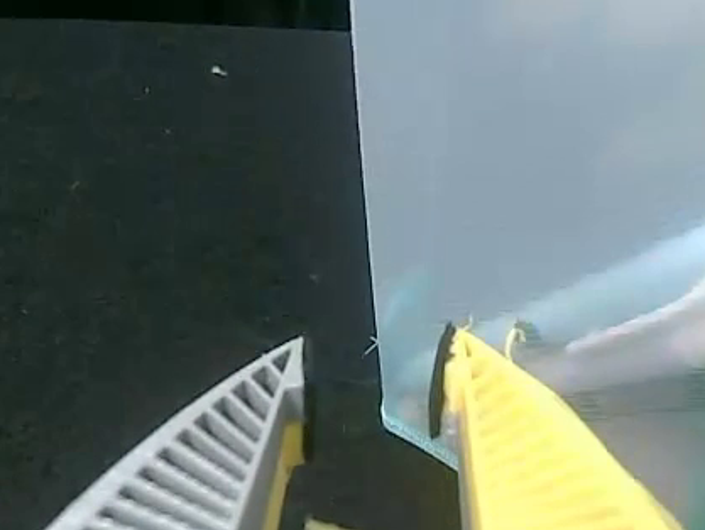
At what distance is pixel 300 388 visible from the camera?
0.125 m

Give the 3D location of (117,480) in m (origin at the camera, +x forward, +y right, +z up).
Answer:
(0.100, -0.030, -0.027)

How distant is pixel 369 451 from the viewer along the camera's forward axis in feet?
0.927

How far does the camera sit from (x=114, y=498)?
98 millimetres

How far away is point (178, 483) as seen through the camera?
4.06 inches

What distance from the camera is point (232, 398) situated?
0.119 meters

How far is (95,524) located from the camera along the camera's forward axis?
9.4 centimetres

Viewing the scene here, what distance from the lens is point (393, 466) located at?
276mm

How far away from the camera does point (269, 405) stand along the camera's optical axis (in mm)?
119

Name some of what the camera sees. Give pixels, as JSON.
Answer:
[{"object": "pouch", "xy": [638, 60]}]
